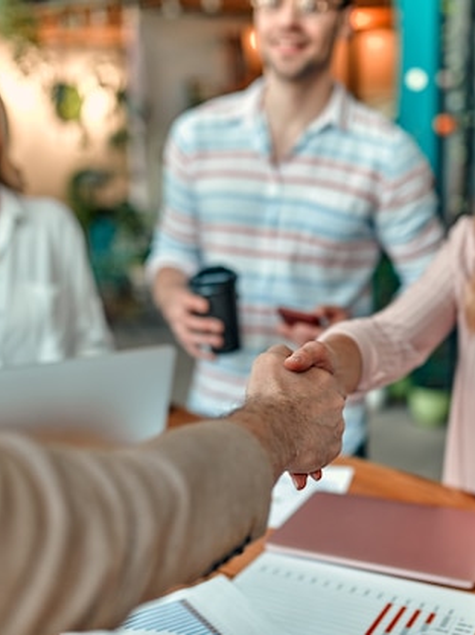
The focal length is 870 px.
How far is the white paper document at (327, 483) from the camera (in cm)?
183.2
